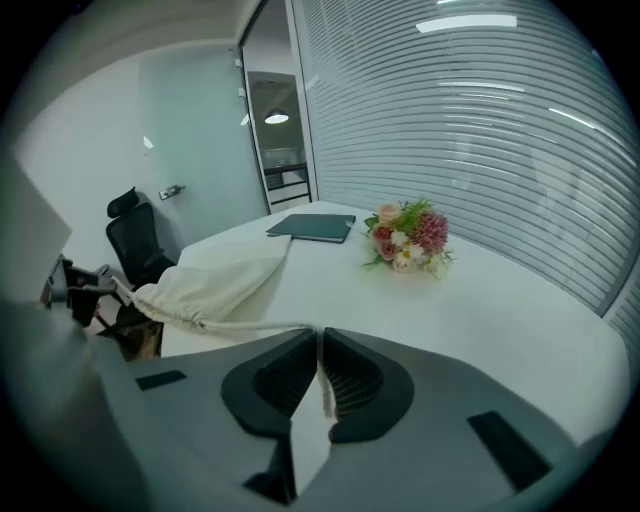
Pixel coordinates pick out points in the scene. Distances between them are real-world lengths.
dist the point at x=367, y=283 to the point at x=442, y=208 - 12.2 in
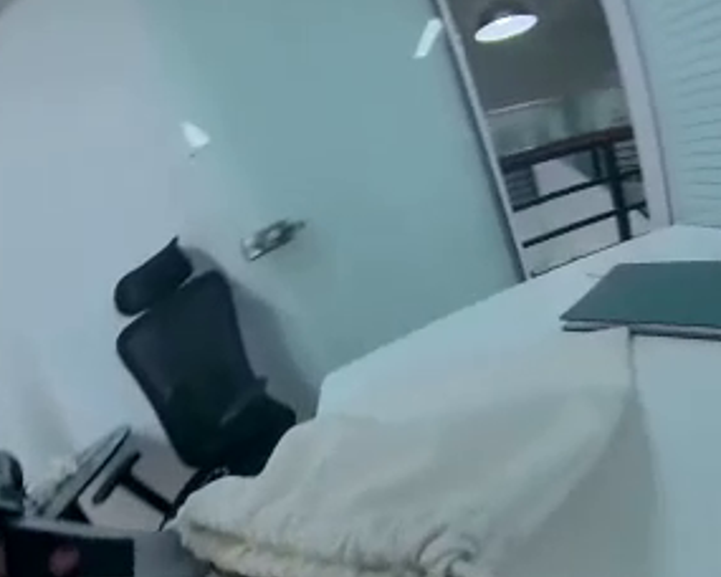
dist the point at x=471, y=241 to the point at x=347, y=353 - 25.6 in
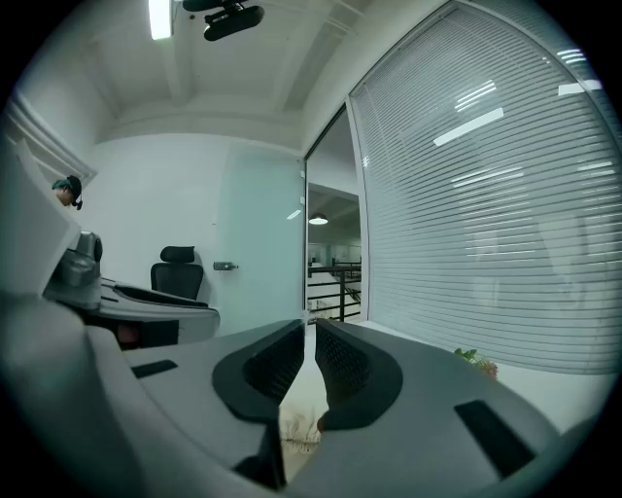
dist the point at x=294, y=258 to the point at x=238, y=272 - 23.5 in
